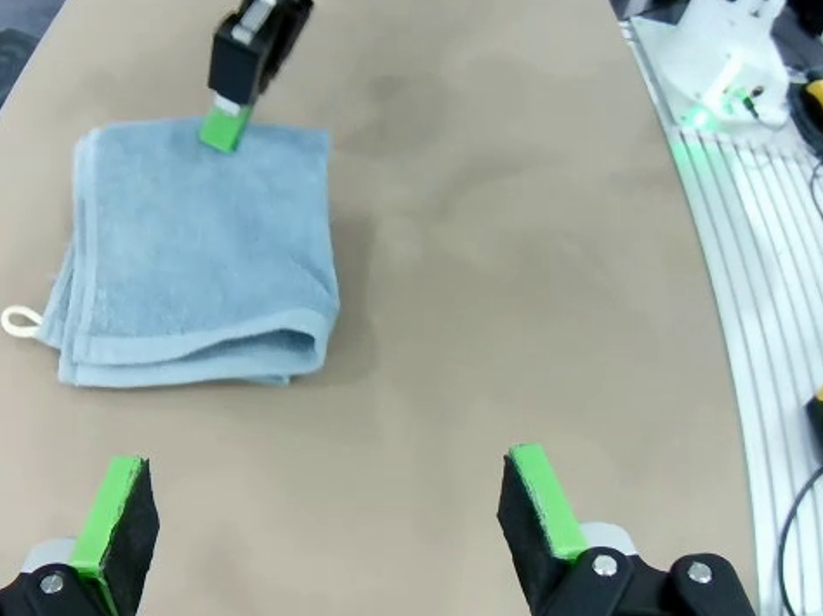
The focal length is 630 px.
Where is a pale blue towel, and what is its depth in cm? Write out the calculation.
Position in the image: (198, 252)
Edge pixels: (182, 119), (191, 382)
Size in pixels = √((191 - 182)² + (382 - 119)²) = 263 px
Actual size ≈ 16.5 cm
Distance from the camera = focal length · actual size / size in pixels = 630 · 16.5 / 263 = 39.5 cm
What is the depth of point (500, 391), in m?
0.372
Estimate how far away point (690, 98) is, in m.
0.706
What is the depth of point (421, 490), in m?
0.341
